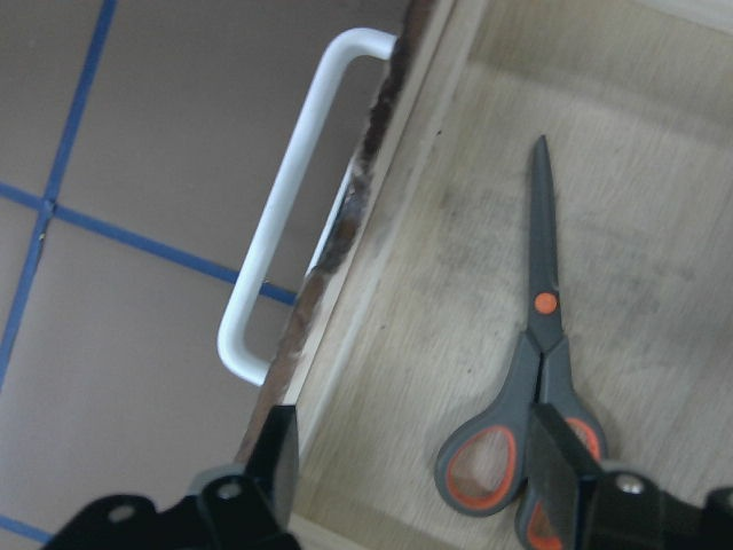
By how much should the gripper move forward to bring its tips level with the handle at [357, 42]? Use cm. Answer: Roughly 7.8 centimeters.
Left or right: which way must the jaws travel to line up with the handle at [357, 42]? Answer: Left.
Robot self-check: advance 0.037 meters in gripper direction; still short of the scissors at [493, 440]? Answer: Yes.
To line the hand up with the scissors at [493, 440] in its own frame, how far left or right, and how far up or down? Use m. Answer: 0.043 meters to the right, 0.024 meters down.
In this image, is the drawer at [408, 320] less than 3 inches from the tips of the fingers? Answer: No.
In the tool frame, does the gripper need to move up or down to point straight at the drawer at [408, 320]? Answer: Up.
